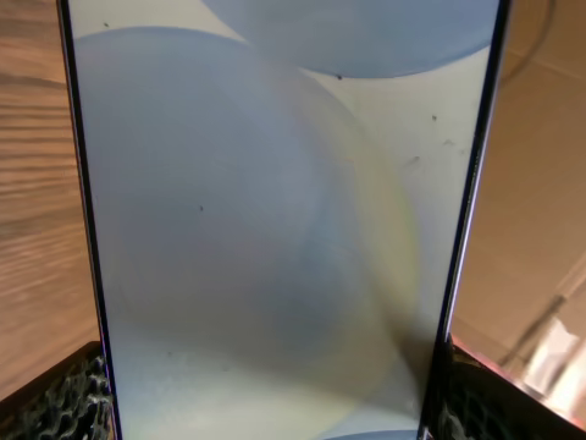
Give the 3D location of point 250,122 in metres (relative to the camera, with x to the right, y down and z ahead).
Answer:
(-0.007, -0.017, 0.068)

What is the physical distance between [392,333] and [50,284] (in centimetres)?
18.5

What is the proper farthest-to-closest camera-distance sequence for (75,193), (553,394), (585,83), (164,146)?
(553,394)
(585,83)
(75,193)
(164,146)

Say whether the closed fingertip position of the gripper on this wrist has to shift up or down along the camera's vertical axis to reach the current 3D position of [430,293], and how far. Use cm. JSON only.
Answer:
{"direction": "up", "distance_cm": 1.9}

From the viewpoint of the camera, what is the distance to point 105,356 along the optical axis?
8.4cm

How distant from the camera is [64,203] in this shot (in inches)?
6.97

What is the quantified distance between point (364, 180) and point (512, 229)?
0.923 metres

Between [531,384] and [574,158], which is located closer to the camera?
[574,158]

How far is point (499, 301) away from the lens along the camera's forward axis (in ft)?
3.009

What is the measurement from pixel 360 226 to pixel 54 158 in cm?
14.4

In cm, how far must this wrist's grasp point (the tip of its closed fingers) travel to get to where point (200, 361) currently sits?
2.0

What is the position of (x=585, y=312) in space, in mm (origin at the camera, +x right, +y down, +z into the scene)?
(612, 193, 848)

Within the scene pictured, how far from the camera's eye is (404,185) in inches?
2.86

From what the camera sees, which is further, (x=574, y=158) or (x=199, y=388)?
(x=574, y=158)

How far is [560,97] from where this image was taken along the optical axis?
786 millimetres

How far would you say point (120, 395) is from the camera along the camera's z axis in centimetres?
8.4

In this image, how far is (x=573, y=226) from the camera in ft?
2.701

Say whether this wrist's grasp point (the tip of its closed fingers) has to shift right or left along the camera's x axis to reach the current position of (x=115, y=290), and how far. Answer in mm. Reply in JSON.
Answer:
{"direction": "left", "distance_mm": 30}

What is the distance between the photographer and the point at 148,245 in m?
0.074

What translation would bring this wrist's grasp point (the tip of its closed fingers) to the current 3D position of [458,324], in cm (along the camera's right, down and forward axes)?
(40.3, 21.8, 87.5)

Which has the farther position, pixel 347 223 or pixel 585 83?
pixel 585 83

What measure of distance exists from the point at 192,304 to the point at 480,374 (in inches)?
2.21

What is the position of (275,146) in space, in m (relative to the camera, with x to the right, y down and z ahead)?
(-0.003, -0.013, 0.070)

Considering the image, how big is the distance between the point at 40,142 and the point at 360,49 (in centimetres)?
14.0

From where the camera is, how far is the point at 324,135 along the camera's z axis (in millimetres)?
69

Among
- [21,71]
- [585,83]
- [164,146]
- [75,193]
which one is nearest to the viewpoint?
[164,146]
